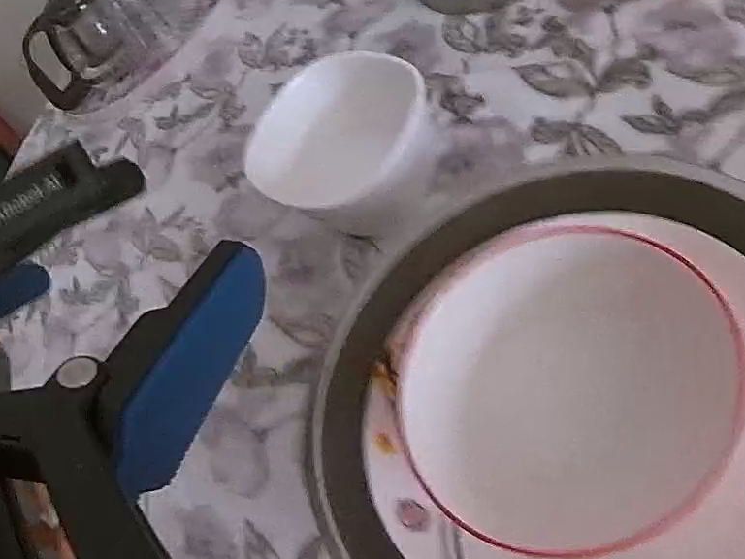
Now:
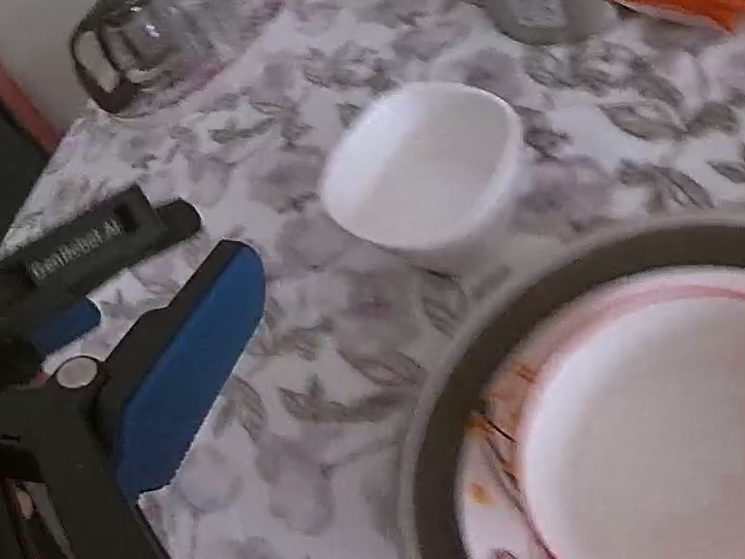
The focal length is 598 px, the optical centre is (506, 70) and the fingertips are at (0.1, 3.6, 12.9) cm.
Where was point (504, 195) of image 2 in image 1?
[410, 153]
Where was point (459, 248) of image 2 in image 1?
[367, 206]
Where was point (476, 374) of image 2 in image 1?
[380, 325]
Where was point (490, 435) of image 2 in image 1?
[390, 383]
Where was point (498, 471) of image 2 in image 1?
[395, 418]
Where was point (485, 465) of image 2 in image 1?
[388, 414]
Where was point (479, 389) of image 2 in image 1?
[383, 340]
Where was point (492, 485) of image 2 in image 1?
[393, 433]
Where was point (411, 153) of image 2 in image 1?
[330, 125]
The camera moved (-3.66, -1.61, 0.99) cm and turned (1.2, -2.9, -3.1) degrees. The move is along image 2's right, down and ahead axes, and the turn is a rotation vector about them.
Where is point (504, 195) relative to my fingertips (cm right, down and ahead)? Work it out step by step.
In image 1: (410, 153)
Lens distortion: small
With the camera's turn undone = (410, 153) rotated by (-1.2, 2.9, 3.1) degrees = (436, 161)
Parallax in x = 436 - 504 = -68 px
Pixels from centre = 436 - 506 = -70 px
Depth = (focal length * move right - pixels from centre * move ahead) / parallax = (598 * (-3.66) - (-70) * 0.99) / (-68) = (-2188.68 - (-69.3)) / (-68) = -2119.38 / (-68) = 31.2 cm
Right of the camera = (x - centre x) * depth / focal length = (504 - 506) * 31.2 / 598 = -0.1 cm
Down from the camera = (y - centre y) * depth / focal length = (195 - 70) * 31.2 / 598 = 6.5 cm
Offset = (right, down, depth) - fingertips = (-0.1, 6.5, 31.2) - (0.1, 3.6, 12.9) = (-0.2, 2.9, 18.3) cm
Between the fingers? no
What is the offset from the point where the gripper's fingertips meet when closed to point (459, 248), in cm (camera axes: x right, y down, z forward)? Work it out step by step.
In image 1: (367, 206)
Lens distortion: small
With the camera's turn undone = (367, 206) rotated by (-1.2, 2.9, 3.1) degrees = (391, 211)
Parallax in x = 391 - 459 = -68 px
Pixels from centre = 391 - 506 = -115 px
Depth = (focal length * move right - pixels from centre * move ahead) / parallax = (598 * (-3.66) - (-115) * 0.99) / (-68) = (-2188.68 - (-113.85)) / (-68) = -2074.83 / (-68) = 30.5 cm
Right of the camera: about -2.5 cm
Down from the camera: about 9.4 cm
Offset = (right, down, depth) - fingertips = (-2.5, 9.4, 30.5) - (0.1, 3.6, 12.9) = (-2.6, 5.8, 17.6) cm
Between the fingers? no
